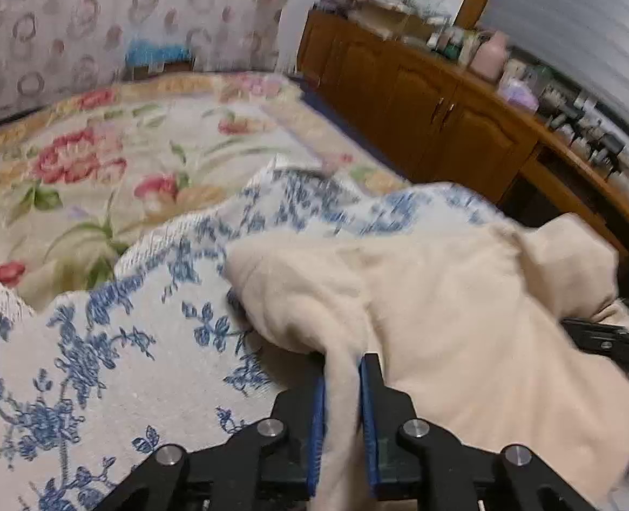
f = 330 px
What's the as-the-crow-flies distance from the blue-flowered cloth at <77, 361> to the surface at <195, 149>, in mm? No need to be exact. Leave out the unit.
698
How far back from the lens is the blue-flowered cloth at <77, 361>, in mm? No need to be exact. Leave out the unit.
118
Less than 900 mm between the lens and the wooden cabinet at <429, 98>? Write 1 for yes and 0 for no.
0
What distance is the bed at <77, 172> from the camera at, in mm? No need to be exact. Leave out the unit.
589
The surface at <385, 330> — depth, in mm? No need to be exact. Leave out the unit.
131
